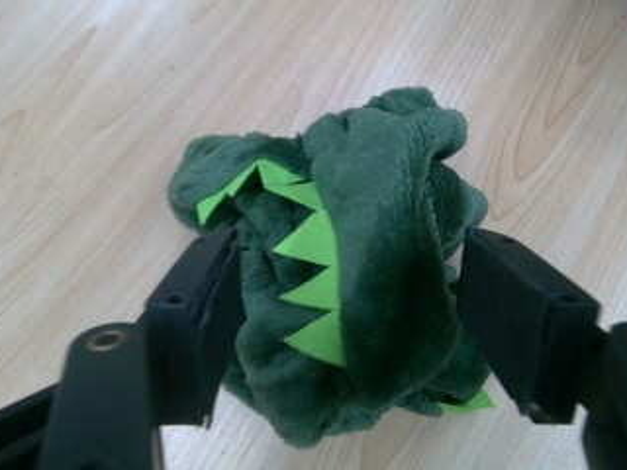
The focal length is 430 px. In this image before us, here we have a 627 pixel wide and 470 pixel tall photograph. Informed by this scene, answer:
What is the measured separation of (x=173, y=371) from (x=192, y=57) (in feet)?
0.785

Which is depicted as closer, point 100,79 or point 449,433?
point 449,433

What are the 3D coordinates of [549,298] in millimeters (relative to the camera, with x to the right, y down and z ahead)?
(40, 11, 72)

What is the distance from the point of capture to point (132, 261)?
0.232 metres

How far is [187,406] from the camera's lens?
0.073m

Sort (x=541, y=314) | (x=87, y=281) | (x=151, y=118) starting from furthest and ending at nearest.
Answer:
(x=151, y=118) > (x=87, y=281) > (x=541, y=314)

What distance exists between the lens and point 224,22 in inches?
10.62

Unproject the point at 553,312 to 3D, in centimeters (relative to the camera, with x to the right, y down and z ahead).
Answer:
(4.0, 1.3, 7.1)

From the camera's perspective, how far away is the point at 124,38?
0.268 m

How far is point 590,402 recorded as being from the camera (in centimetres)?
7.0

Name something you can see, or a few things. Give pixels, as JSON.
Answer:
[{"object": "plush toy", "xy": [363, 273]}]

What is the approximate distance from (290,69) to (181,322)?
0.730 feet

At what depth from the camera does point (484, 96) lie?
253 millimetres

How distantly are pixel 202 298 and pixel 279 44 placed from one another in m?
0.230

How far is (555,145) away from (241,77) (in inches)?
7.43

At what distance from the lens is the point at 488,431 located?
0.207m

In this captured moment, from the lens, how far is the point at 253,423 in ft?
0.689

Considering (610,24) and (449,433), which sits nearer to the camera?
(449,433)
